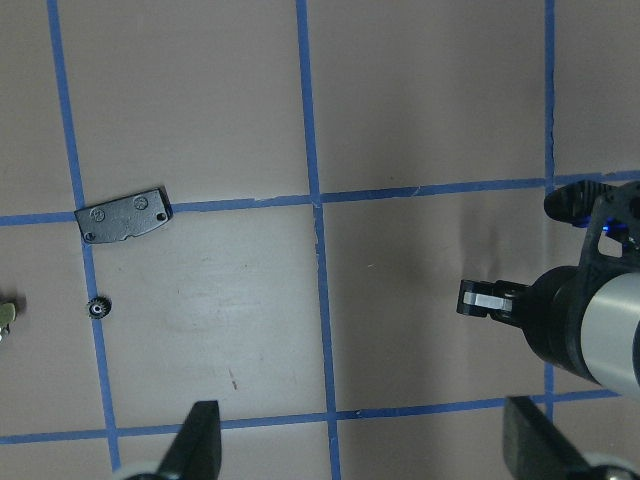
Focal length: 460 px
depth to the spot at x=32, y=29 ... 0.445m
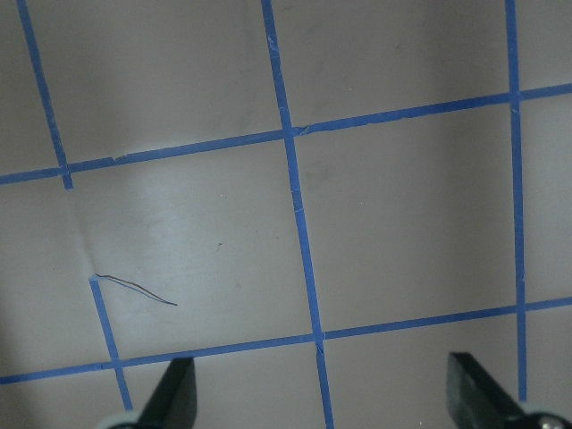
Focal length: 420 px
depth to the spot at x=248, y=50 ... 0.422m
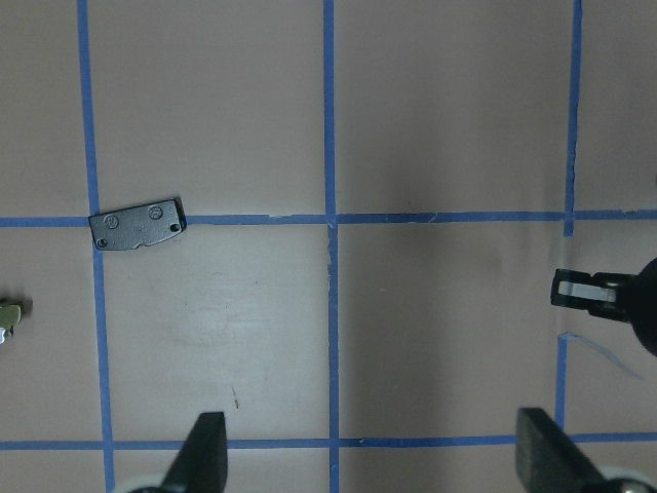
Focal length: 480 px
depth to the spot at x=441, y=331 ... 0.497m
